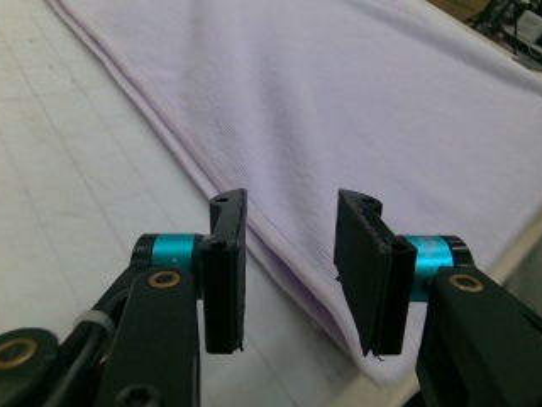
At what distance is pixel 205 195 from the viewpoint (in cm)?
15.5

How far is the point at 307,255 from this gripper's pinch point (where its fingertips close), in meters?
0.04

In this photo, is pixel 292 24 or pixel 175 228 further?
pixel 292 24

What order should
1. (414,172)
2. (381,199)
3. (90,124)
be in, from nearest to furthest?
(90,124) → (381,199) → (414,172)

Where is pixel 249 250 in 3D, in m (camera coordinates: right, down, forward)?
(-0.008, 0.018, 0.144)

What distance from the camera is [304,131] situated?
0.681 ft

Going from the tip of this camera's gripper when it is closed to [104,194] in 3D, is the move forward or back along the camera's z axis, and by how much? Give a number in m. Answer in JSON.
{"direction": "forward", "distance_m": 0.026}

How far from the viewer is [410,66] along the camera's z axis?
1.026ft

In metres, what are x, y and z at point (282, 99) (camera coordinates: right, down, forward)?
(0.006, -0.063, 0.222)

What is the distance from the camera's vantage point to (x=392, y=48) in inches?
12.84

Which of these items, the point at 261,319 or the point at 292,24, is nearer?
the point at 261,319

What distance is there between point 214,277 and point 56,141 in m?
0.12

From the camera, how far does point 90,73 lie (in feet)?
0.61

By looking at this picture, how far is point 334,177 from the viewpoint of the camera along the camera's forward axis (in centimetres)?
18.9

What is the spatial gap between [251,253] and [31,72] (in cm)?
13.9

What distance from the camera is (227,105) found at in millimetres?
202

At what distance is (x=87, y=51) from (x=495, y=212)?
9.65 inches

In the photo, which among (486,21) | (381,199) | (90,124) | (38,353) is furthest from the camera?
(486,21)

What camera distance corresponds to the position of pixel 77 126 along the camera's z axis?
0.16 metres

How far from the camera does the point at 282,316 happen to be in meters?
0.13

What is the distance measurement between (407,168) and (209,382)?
161 millimetres

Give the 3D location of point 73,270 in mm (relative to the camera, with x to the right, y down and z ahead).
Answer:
(-65, 22, 117)

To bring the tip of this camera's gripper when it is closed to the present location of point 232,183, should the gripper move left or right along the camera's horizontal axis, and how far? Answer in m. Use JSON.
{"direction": "left", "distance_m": 0.022}

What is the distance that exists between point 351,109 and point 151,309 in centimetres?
20.9

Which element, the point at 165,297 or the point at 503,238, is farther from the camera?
the point at 503,238

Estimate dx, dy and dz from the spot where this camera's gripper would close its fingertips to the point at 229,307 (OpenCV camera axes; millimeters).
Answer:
(-13, 14, -40)

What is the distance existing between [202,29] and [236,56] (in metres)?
0.04
